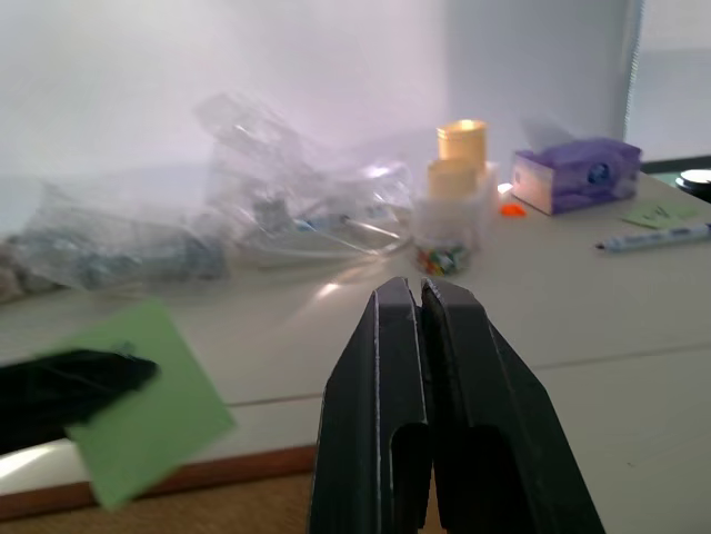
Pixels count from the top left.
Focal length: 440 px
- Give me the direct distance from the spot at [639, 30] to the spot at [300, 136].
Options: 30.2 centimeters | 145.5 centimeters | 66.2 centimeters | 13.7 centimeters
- 66.2 centimeters
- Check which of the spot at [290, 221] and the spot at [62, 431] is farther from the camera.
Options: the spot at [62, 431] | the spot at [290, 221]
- the spot at [290, 221]
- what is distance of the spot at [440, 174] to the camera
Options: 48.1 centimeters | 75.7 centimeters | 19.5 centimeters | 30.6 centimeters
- 48.1 centimeters
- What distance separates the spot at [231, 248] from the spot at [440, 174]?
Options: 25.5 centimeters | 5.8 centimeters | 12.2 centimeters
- 25.5 centimeters
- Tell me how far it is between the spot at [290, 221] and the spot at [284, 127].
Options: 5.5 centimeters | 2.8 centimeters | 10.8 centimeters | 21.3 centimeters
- 10.8 centimeters
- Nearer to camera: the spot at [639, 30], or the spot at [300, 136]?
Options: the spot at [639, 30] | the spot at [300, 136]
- the spot at [300, 136]
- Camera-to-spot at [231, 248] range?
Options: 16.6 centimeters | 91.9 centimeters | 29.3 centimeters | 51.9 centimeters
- 51.9 centimeters
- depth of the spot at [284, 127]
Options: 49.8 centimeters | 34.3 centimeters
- 49.8 centimeters
